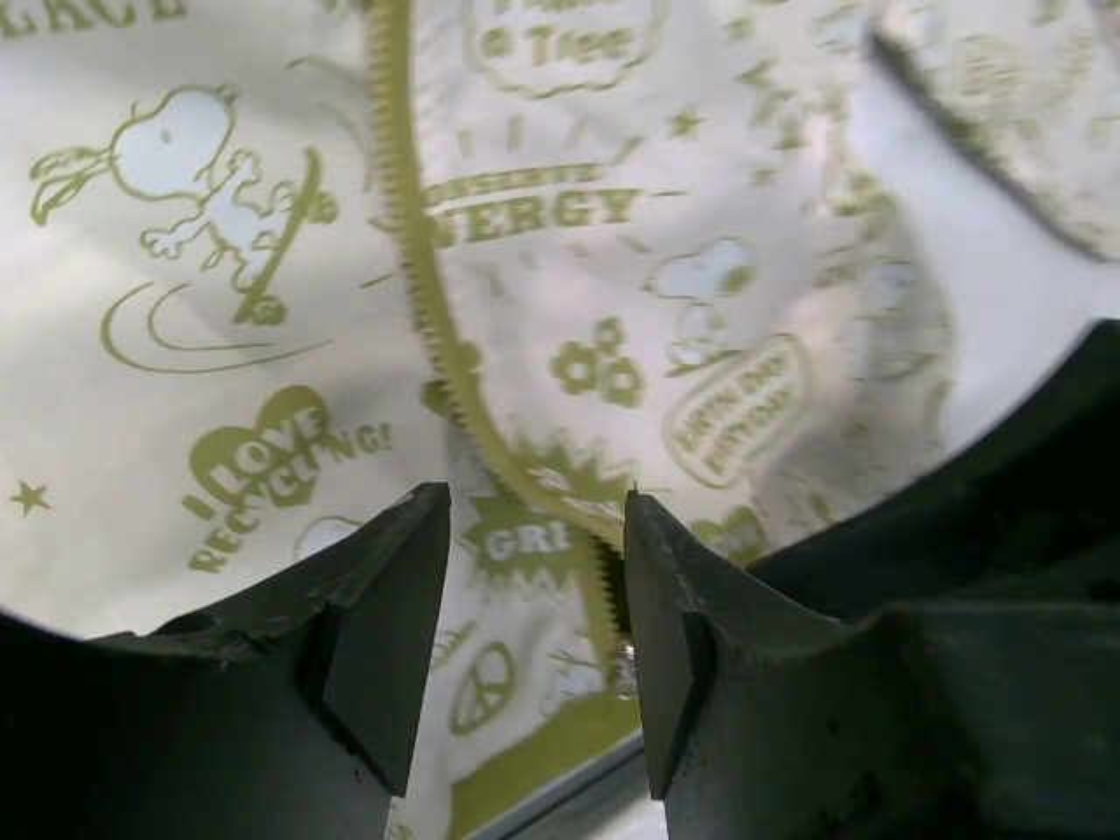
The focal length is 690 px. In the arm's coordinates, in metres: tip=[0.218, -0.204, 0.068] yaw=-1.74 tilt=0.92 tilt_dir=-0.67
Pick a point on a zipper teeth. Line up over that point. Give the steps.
Zipper teeth: at (387, 39)
Spot straight below the gripper: (436, 466)
Error right in the image ~ -0.015 m
Error up in the image ~ 0.110 m
Image right, in the arm's axes = (cos(yaw), sin(yaw)) = (cos(-1.74), sin(-1.74)) = (-0.168, -0.986)
Image up, in the arm's axes = (-sin(yaw), cos(yaw)) = (0.986, -0.168)
Move = error right * image right + error up * image up = -0.015 * (-0.168, -0.986) + 0.110 * (0.986, -0.168) = (0.111, -0.004) m
Goal = tip + move = (0.218, -0.204) + (0.111, -0.004) = (0.329, -0.208) m
Distance to move = sqrt(0.111**2 + (-0.004)**2) = 0.111 m
Already lined up (within 0.02 m)? 0.111 >= 0.02, so no
